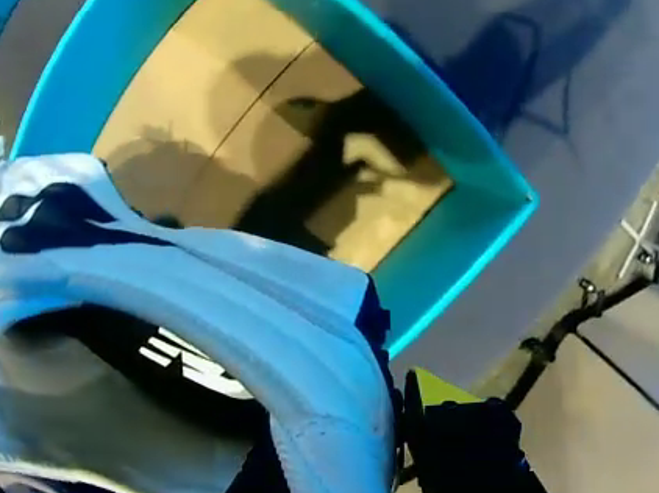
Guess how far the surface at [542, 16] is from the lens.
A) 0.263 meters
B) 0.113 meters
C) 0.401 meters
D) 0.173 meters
A
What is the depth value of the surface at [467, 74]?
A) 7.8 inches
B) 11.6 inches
B
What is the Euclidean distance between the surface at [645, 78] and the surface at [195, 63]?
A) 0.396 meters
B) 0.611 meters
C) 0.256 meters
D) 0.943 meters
B
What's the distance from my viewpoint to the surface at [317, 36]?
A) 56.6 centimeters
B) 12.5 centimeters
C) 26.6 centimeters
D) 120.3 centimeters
C
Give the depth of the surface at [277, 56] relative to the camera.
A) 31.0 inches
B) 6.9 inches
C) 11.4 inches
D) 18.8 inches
C
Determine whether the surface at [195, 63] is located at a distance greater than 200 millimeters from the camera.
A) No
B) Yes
B
